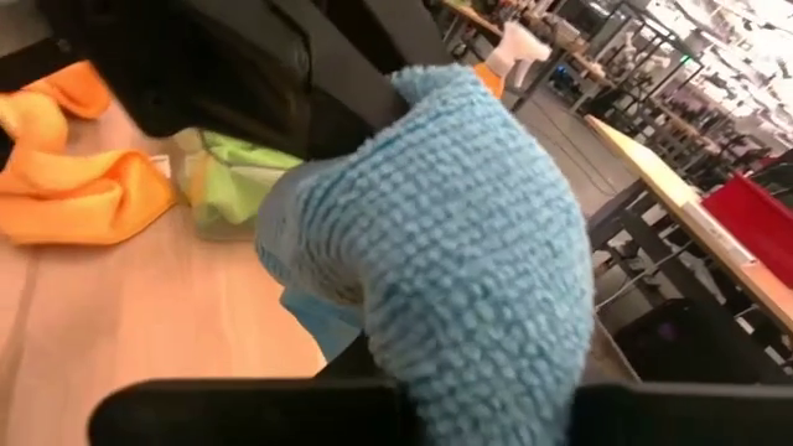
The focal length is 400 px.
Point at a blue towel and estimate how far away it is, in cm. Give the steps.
Position in the image: (428, 223)
Endpoints: (374, 355), (564, 179)
Apparent size = √((564 - 374)² + (355 - 179)²) = 259 px
True size ≈ 4.4 cm
Distance = focal length · true size / apparent size = 400 · 4.4 / 259 = 6.8 cm
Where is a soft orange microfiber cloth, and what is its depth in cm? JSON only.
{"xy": [81, 200], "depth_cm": 27.7}
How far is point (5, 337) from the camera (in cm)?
22.7
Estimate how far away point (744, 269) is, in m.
1.448
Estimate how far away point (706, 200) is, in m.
1.963
